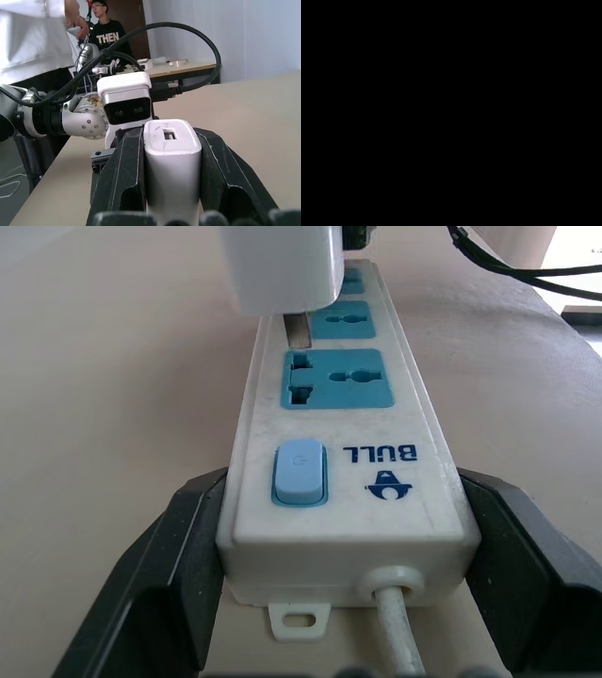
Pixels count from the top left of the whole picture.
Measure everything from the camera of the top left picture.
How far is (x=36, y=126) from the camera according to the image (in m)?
0.280

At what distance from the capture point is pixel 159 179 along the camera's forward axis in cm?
7.4

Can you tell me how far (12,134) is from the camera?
28.9cm

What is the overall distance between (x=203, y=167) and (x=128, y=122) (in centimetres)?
13.6

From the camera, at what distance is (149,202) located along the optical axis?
3.07 inches

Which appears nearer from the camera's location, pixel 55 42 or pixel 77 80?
pixel 77 80

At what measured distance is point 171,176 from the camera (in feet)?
0.241

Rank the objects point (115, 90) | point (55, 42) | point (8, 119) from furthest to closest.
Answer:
1. point (55, 42)
2. point (8, 119)
3. point (115, 90)

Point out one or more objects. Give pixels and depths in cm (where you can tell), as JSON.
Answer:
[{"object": "black shirt", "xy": [108, 34]}, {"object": "white shirt", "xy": [28, 35], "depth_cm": 84.9}, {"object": "white charger", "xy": [172, 166], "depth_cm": 7.2}]

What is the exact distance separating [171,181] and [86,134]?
0.245 m

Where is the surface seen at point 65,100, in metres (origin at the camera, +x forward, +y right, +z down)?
(0.278, -0.119, -0.017)

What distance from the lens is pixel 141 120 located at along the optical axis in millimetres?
204

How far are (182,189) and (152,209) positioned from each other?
1.5 cm

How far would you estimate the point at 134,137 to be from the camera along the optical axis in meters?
0.079

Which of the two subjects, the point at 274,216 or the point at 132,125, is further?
the point at 132,125

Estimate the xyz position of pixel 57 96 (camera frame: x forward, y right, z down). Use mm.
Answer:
(237, -112, -20)

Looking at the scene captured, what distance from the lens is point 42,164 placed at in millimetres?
983
